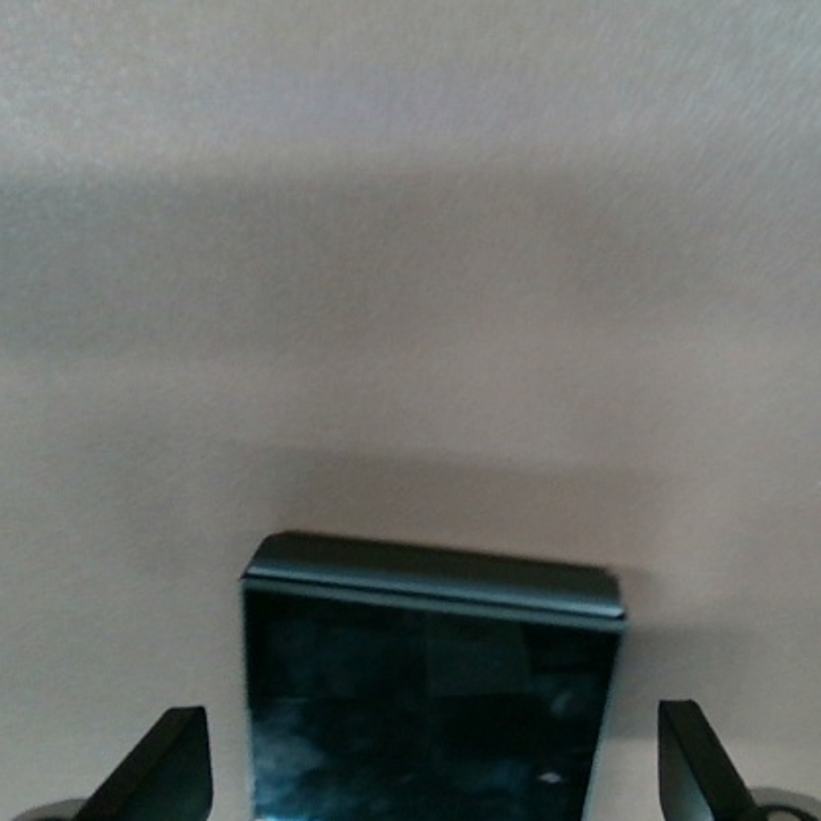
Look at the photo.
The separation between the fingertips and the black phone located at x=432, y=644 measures 3 cm.
